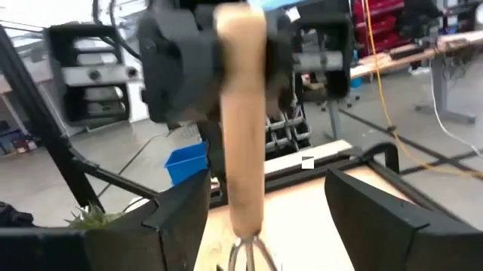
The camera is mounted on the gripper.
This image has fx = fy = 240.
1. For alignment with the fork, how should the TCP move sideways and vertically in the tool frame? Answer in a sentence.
Correction is 1.1 centimetres to the left and 3.0 centimetres up.
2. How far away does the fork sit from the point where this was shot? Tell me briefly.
Somewhere near 9.1 centimetres.
